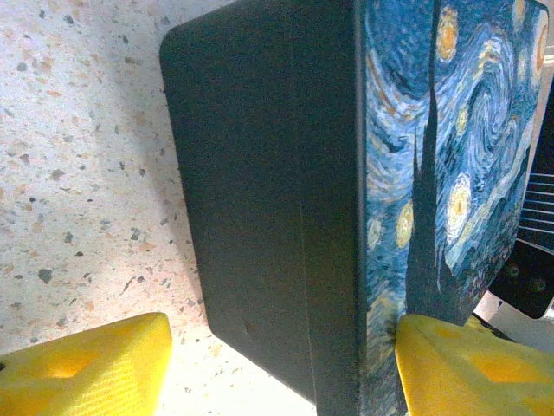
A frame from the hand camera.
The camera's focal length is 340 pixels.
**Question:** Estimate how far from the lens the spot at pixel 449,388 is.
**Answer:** 0.065 metres

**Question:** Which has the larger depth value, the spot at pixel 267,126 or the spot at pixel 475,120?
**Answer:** The spot at pixel 475,120

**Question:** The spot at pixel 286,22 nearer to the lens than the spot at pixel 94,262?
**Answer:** Yes

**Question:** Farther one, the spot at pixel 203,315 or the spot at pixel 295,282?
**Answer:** The spot at pixel 203,315

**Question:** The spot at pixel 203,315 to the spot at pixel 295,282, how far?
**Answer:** 0.066 metres

